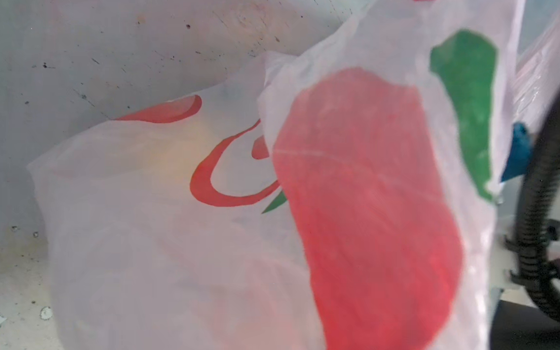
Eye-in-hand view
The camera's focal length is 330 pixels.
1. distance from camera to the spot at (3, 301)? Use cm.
~23.3 centimetres
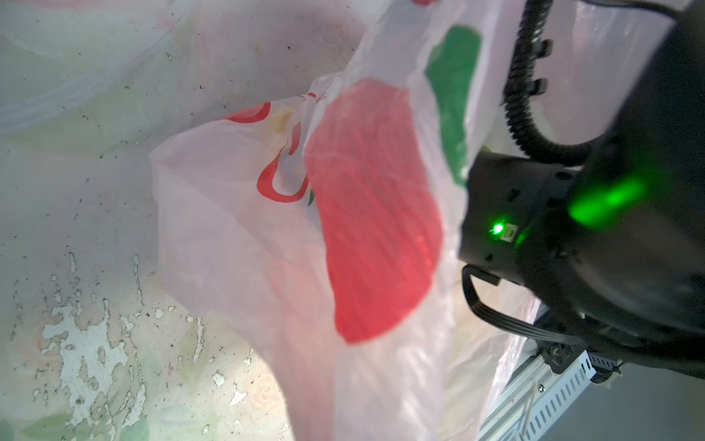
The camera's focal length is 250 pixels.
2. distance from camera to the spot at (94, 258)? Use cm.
~21.5 centimetres
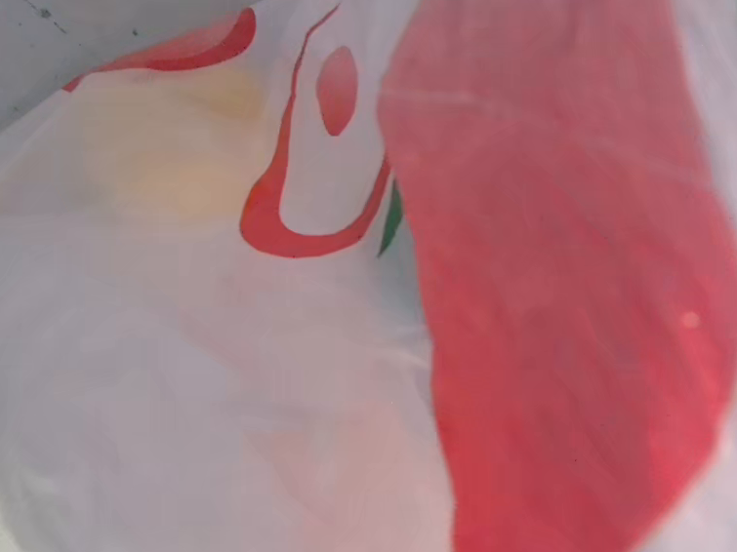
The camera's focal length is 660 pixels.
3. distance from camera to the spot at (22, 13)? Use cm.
~26.4 centimetres
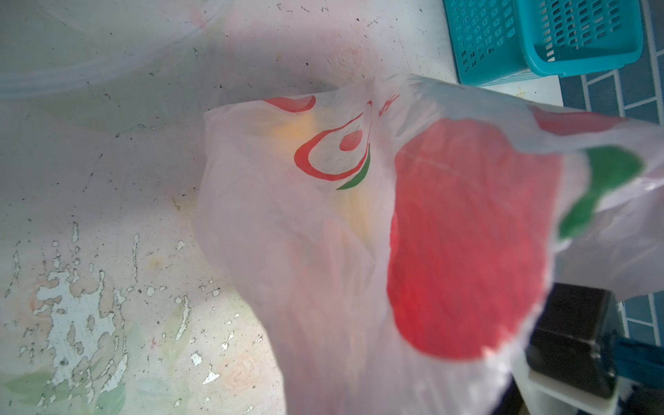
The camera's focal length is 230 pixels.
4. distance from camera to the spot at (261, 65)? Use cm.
~26.0 centimetres
